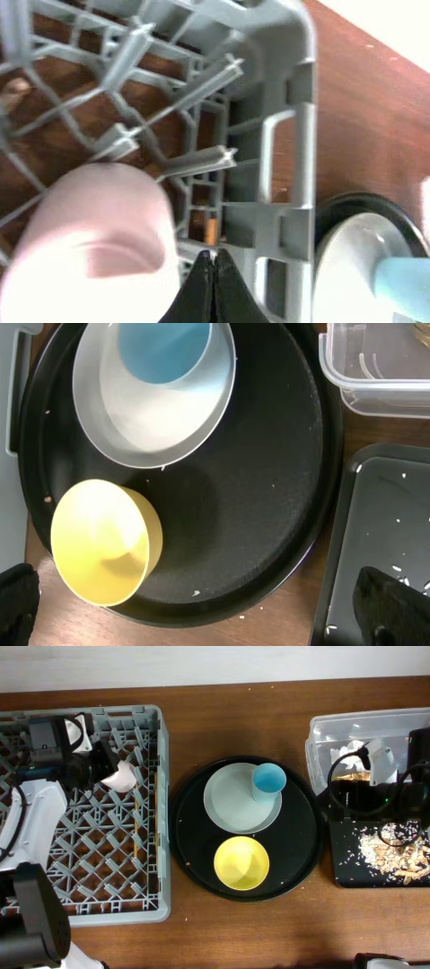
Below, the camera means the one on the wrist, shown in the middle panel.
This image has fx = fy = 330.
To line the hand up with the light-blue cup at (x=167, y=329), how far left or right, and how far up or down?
2.4 cm left, 5.6 cm up.
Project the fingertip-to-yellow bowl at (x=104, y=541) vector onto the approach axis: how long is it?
22.2 cm.
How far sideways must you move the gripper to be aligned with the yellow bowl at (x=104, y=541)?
10.0 cm left.
